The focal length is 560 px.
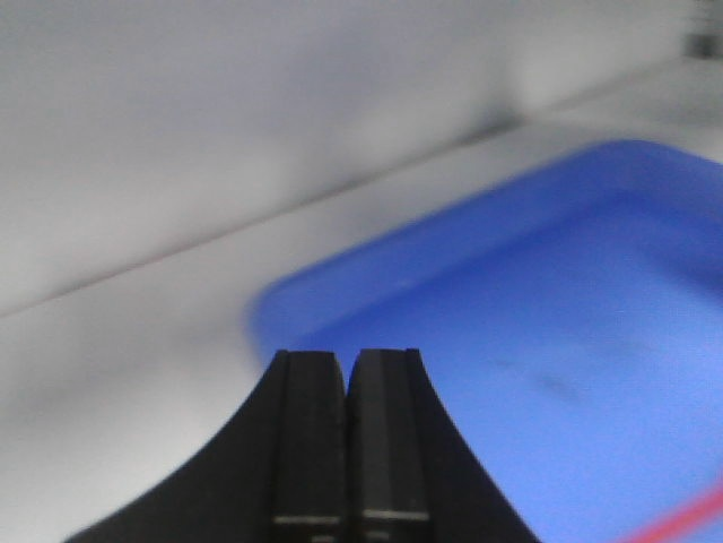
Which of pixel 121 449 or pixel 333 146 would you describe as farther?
pixel 333 146

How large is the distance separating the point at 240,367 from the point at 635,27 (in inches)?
20.93

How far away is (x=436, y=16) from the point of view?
0.475 metres

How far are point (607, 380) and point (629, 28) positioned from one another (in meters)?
0.452

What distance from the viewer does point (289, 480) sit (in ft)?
0.256

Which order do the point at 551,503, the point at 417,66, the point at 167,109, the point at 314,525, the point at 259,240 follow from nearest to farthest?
the point at 314,525
the point at 551,503
the point at 167,109
the point at 259,240
the point at 417,66

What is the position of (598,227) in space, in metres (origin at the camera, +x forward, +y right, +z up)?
(0.377, 0.166, 0.014)

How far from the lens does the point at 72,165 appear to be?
39.6 cm

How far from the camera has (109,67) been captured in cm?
38.1

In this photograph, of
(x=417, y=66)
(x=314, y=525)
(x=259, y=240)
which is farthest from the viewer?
(x=417, y=66)

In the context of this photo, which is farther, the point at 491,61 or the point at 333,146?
the point at 491,61

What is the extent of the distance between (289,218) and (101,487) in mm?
253

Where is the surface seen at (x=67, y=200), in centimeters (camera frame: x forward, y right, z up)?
(40.4, -20.6, 3.4)

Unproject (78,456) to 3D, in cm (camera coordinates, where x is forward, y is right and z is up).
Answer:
(29.4, -14.4, -10.9)

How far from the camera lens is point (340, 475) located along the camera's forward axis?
7.8 cm

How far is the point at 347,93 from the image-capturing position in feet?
1.529

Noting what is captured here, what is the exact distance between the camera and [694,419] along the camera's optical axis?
24.6 cm

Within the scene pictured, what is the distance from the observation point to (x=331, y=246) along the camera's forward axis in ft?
1.390

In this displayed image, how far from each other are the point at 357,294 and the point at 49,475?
7.54 inches

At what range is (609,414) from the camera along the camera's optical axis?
10.06 inches

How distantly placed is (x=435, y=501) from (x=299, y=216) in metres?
0.406

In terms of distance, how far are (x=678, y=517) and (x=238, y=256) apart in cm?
32.2

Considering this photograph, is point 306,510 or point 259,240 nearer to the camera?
point 306,510
